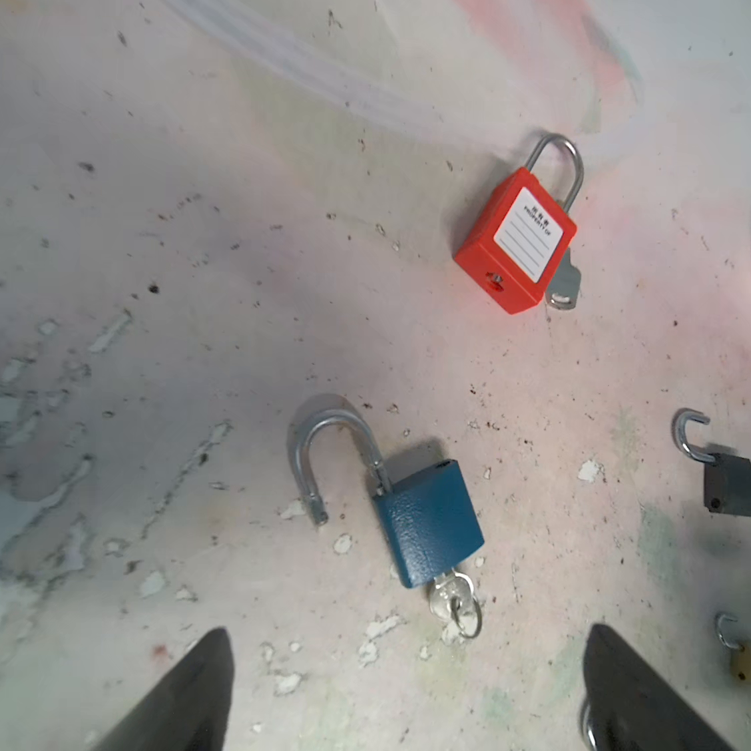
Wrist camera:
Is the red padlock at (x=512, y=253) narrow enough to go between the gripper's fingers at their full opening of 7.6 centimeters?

Yes.

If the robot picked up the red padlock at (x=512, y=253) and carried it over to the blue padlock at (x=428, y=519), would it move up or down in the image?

Down.

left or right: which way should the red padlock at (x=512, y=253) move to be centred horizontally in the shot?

Left.

